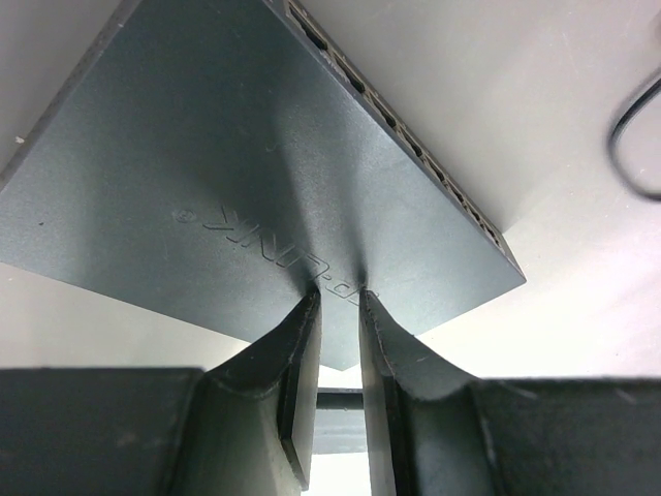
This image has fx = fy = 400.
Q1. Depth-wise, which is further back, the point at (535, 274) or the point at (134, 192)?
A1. point at (535, 274)

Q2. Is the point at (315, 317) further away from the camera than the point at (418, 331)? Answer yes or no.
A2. No

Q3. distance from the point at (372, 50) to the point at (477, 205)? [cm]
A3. 8.1

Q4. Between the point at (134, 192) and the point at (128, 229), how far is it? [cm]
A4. 1.4

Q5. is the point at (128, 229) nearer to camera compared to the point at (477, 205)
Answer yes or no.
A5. Yes

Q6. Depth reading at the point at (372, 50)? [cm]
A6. 10.6

